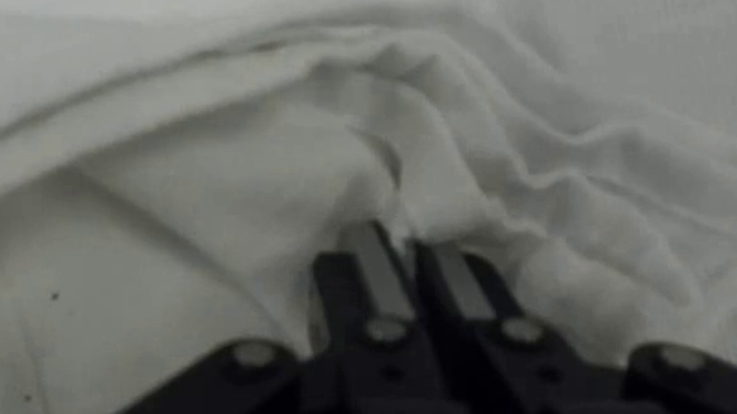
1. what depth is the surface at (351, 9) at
around 17.9 cm
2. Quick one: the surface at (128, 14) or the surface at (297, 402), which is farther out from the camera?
the surface at (128, 14)
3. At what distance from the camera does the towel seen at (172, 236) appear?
around 18.8 cm
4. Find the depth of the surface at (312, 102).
around 18.3 cm
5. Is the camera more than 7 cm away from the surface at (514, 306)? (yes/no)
yes
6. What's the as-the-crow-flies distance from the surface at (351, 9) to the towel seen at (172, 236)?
around 5.8 cm
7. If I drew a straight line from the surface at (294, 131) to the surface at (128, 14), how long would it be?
around 4.1 cm
